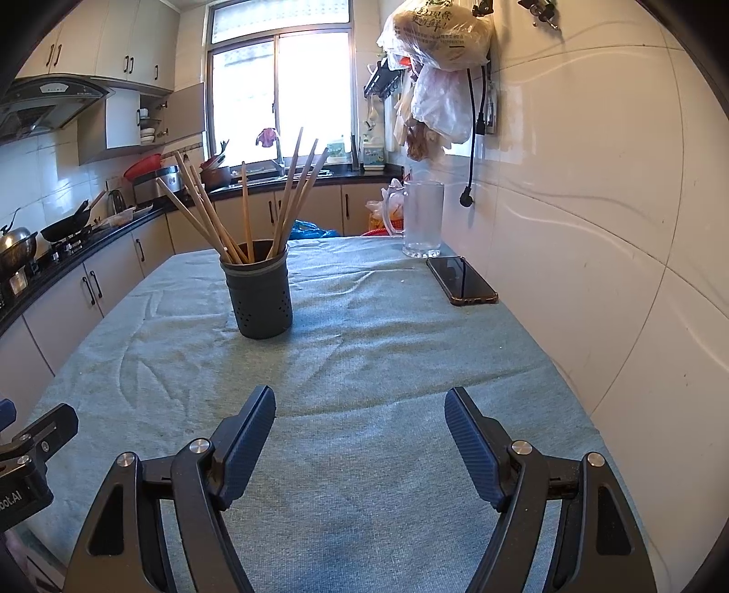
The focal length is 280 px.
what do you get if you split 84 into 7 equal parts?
12 in each part
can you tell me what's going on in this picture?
two dark gripper fingers reach over a cloth-covered table in a kitchen, with cabinets, a stove and a bright window behind it.
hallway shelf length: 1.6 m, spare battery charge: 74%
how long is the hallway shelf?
the hallway shelf is 1.6 m long.
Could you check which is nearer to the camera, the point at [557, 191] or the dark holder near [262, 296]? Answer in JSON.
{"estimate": "dark holder near [262, 296]"}
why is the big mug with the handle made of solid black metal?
it isn't black metal, the mug is clear and see-through.
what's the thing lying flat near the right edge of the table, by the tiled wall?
it's a smartphone with a dark screen.
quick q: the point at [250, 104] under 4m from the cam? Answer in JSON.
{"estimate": true}
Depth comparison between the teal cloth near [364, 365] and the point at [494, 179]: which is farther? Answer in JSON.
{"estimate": "point at [494, 179]"}
